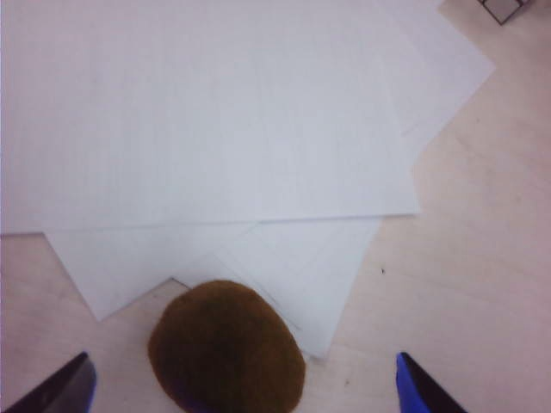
> how far do the fingers have to go forward to get to the kiwi at pixel 225,348
No need to be exact.
approx. 4 centimeters
> Should the end effector go left or right so it's aligned with the kiwi at pixel 225,348?
left
